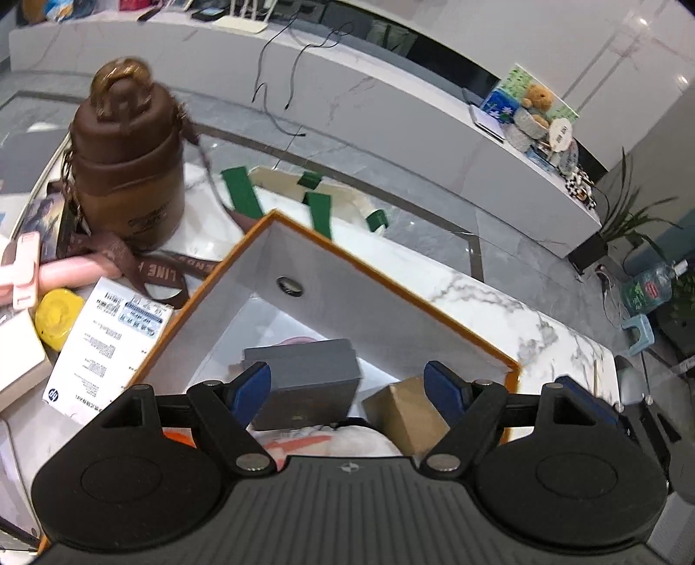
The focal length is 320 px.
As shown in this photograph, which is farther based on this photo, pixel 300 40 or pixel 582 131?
pixel 582 131

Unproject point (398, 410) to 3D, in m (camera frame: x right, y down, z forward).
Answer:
(0.036, 0.088, 0.225)

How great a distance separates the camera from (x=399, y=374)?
291 millimetres

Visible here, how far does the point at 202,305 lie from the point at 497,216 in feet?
4.645

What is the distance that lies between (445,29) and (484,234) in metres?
0.859

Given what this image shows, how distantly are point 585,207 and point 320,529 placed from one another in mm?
1635

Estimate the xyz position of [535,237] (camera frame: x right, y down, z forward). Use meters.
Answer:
(0.890, -0.257, 1.357)

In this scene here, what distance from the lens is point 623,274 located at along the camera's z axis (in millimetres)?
1680

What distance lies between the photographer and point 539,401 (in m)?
0.081

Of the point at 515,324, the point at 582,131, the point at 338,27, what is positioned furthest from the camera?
the point at 582,131

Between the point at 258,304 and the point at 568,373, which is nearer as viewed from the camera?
the point at 258,304

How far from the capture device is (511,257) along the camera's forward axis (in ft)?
4.017

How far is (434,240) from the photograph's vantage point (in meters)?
1.076

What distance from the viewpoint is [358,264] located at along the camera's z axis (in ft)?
0.680

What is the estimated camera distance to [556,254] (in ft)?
4.643

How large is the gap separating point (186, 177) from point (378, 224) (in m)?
0.308

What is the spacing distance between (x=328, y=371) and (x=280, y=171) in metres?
0.384

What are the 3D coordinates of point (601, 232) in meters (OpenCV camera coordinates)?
(1.347, -0.312, 1.328)

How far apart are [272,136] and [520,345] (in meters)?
1.033

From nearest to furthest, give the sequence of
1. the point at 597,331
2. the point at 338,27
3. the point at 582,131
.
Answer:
the point at 338,27 → the point at 582,131 → the point at 597,331

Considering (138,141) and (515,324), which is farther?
(515,324)

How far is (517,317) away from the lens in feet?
1.387

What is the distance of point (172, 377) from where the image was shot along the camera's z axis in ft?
0.582
